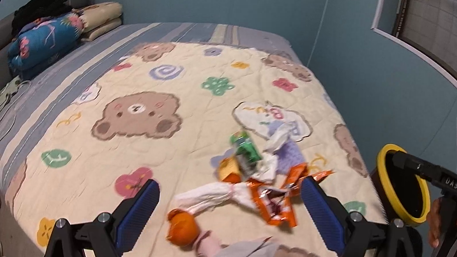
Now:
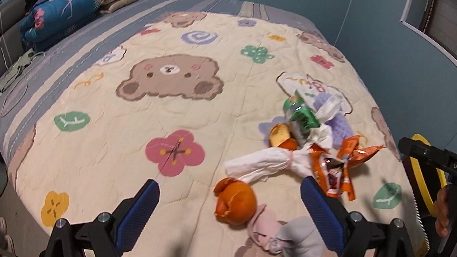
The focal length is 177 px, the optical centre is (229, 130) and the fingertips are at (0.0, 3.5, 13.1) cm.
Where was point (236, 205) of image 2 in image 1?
[176, 232]
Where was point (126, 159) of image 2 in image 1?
[100, 193]
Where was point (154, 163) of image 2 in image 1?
[121, 196]
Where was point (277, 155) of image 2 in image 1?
[218, 189]
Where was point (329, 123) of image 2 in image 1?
[278, 152]
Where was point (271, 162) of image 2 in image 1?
[213, 195]
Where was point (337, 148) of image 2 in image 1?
[285, 176]
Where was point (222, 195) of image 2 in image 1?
[171, 223]
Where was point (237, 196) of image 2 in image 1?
[178, 225]
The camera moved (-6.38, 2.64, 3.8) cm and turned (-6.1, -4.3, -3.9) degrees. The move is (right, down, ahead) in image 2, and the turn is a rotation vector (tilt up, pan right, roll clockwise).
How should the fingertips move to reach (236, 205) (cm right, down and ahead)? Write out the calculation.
In image 1: (176, 232)
Lens distortion: too large to triangulate
Depth by eye: about 16.5 cm
Right of the camera: about 0.7 cm
Down from the camera: about 7.5 cm
Offset = (right, down, depth) - fingertips = (0.7, 7.5, 16.5) - (0.0, 3.5, 13.1) = (0.7, 4.0, 3.4) cm
Between the fingers? no
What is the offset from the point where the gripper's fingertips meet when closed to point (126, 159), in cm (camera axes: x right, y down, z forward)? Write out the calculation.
In image 1: (100, 193)
Lens distortion: too large to triangulate
Depth by eye: about 21.8 cm
Right of the camera: about -14.6 cm
Down from the camera: about 4.1 cm
Offset = (right, down, depth) - fingertips = (-14.6, 4.1, 21.8) - (0.0, 3.5, 13.1) = (-14.6, 0.6, 8.7) cm
Between the fingers? no
